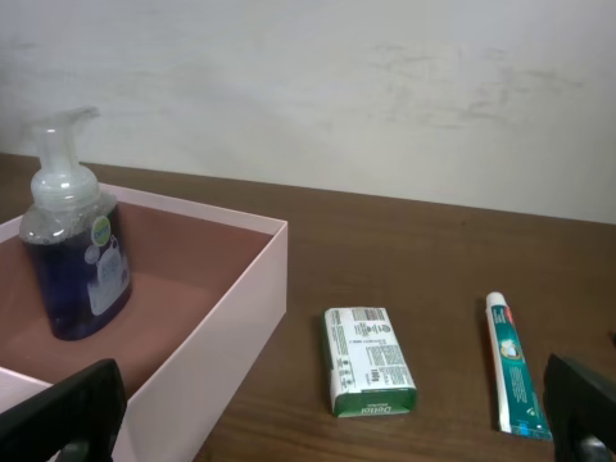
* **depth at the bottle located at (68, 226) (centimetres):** 29.5
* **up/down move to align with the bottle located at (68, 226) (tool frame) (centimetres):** 4.9 down
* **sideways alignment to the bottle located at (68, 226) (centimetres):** 18.3 left
